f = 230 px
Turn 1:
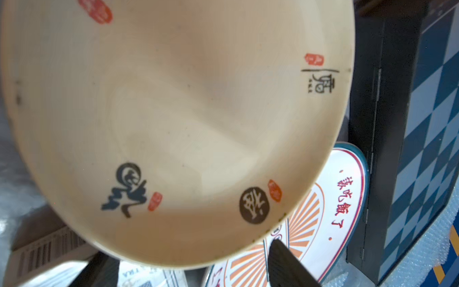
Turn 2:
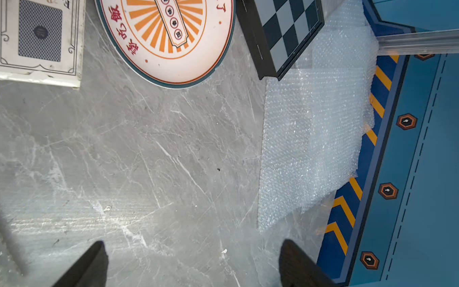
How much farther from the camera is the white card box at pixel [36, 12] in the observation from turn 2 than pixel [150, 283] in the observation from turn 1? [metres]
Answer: 0.035 m
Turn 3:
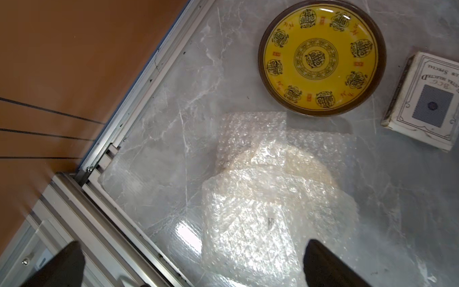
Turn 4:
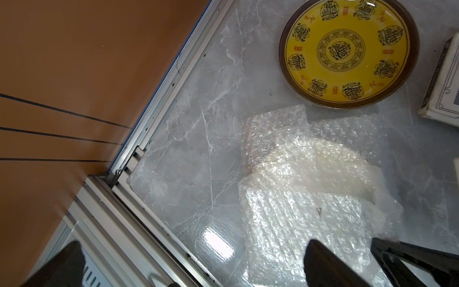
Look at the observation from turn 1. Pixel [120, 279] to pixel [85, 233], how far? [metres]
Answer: 0.045 m
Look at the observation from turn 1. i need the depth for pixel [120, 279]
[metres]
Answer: 0.100 m
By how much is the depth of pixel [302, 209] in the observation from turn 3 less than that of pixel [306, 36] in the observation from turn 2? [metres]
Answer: 0.134 m
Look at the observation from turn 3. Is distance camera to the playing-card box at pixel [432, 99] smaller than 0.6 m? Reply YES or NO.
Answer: YES
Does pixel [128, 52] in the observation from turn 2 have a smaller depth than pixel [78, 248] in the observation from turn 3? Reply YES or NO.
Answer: NO
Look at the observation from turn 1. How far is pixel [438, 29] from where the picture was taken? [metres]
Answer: 0.145 m
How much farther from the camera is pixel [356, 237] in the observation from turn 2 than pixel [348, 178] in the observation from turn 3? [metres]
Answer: 0.467 m
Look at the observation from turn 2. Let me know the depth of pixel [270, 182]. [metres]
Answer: 0.485 m
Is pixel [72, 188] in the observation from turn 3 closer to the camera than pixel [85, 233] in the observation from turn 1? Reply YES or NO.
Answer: NO
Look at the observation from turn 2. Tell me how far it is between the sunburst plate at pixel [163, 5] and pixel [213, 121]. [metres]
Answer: 0.159 m
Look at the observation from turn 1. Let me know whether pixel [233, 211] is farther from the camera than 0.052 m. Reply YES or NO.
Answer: YES
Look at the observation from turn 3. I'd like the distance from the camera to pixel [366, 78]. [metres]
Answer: 0.308 m
